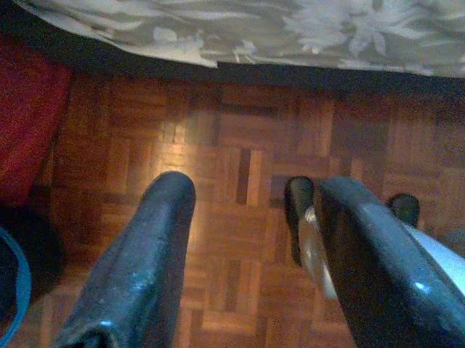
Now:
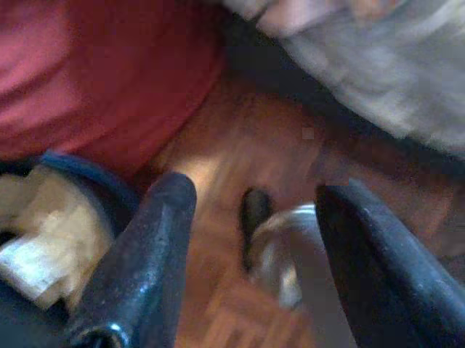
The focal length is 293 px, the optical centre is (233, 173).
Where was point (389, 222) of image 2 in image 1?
on the gripper
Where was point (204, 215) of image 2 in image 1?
[107, 212]
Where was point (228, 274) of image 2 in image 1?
hidden
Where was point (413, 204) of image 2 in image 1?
[303, 131]
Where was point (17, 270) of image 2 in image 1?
out of view
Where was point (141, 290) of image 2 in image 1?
on the gripper
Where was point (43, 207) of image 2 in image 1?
out of view
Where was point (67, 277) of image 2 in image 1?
out of view
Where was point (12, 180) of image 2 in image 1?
out of view
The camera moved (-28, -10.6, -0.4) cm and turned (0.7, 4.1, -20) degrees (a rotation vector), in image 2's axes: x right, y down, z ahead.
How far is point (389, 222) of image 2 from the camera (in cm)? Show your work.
In image 1: it moves with the camera, so can't triangulate
Depth ≈ 6.7 cm
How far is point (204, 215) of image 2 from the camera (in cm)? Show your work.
In image 1: (107, 212)
Lens distortion: small
Corrected for the turn = (107, 212) rotated by (-0.7, -4.1, 20) degrees = (75, 166)
Shift in x = 75 - 204 = -129 px
Pixels from centre = 75 - 233 = -158 px
Depth = (focal length · move right - pixels from centre · move ahead) / shift = (293 · (-28) - (-158) · (-0.4)) / (-129) = (-8204 - 63.2) / (-129) = -8267.2 / (-129) = 64.1 cm
